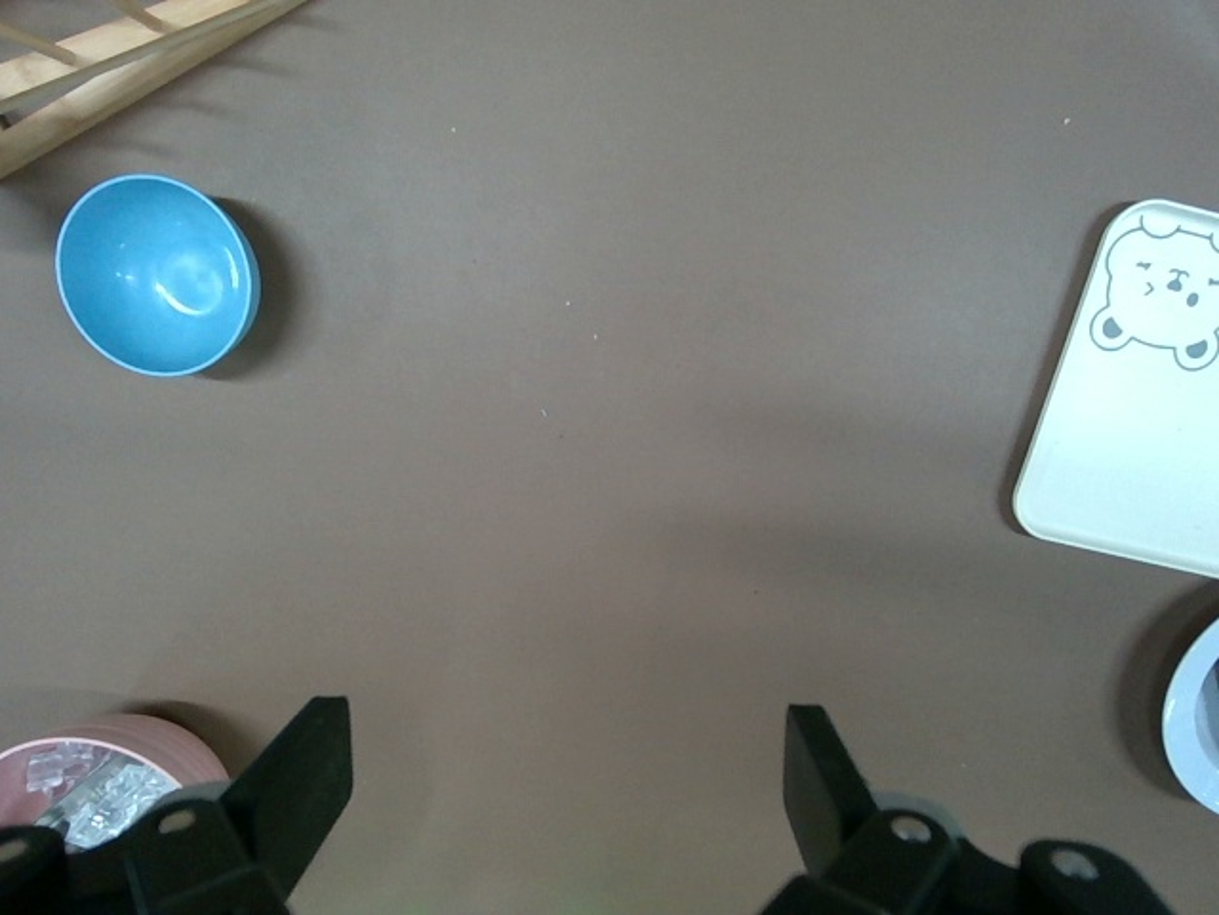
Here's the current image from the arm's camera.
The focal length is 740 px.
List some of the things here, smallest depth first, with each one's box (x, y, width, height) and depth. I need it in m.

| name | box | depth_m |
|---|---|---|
| wooden rack | [0, 0, 305, 179] | 0.508 |
| blue bowl | [55, 175, 206, 201] | 0.542 |
| pink bowl | [0, 715, 229, 112] | 0.570 |
| white tray | [1013, 200, 206, 378] | 0.586 |

